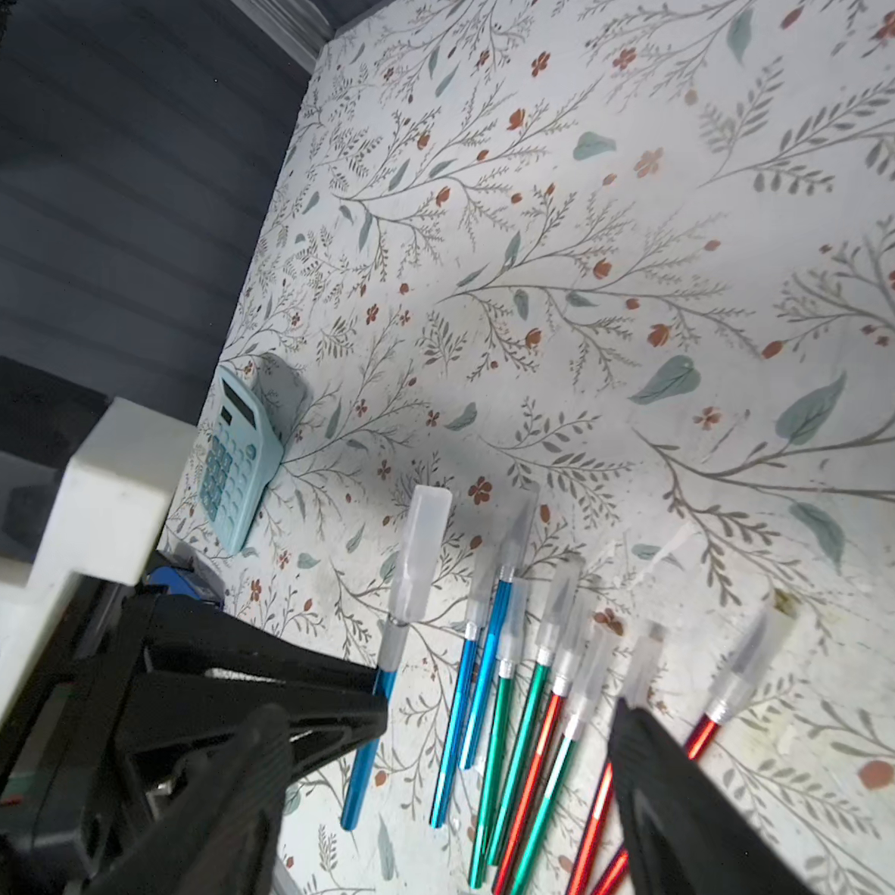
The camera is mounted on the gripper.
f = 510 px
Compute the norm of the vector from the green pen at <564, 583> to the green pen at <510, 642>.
4.3 cm.

